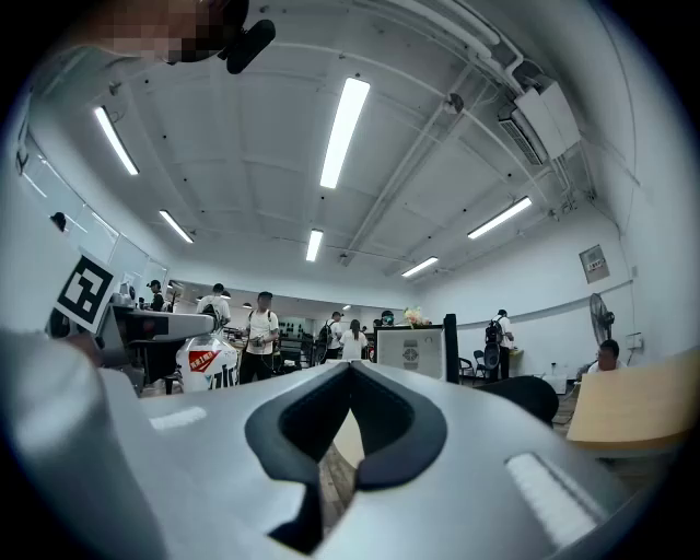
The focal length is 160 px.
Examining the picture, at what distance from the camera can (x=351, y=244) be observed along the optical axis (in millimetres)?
4109

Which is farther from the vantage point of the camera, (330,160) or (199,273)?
(199,273)

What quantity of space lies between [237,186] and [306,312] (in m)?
4.261

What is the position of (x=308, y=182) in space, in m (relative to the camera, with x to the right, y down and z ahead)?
(-0.752, -1.751, 2.687)

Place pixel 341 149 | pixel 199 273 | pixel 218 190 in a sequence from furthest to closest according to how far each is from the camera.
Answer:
pixel 199 273, pixel 218 190, pixel 341 149

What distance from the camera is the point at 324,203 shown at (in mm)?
3169

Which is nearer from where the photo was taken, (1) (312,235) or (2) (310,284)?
(1) (312,235)

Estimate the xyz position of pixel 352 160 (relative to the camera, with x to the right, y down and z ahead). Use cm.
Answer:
(3.0, -180.7, 219.6)

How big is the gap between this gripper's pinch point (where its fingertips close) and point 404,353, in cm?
107.7

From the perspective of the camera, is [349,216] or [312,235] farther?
[349,216]

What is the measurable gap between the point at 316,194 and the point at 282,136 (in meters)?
1.211

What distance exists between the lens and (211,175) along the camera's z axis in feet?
7.562

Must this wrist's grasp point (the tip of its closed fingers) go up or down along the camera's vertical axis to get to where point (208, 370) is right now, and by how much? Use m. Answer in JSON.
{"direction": "down", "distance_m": 0.051}

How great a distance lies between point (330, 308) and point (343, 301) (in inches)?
36.67

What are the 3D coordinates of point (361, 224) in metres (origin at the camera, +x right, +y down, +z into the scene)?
(0.247, -1.250, 3.687)

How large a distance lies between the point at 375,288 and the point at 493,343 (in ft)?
13.953

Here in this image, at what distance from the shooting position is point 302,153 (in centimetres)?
218.7

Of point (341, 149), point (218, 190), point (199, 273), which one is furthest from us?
point (199, 273)

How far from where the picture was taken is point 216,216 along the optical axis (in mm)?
3388

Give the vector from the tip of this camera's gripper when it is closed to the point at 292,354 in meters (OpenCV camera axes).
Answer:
(-1.942, 2.492, 4.993)

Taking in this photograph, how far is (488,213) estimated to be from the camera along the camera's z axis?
2.701 m

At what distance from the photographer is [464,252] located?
3.950 m

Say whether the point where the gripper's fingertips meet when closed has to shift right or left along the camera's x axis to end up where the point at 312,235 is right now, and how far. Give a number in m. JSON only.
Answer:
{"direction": "left", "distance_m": 0.670}

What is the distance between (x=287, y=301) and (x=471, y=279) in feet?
18.977

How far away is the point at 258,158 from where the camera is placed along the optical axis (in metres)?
2.182

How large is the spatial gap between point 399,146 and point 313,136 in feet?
4.075

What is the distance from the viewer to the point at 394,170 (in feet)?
7.535
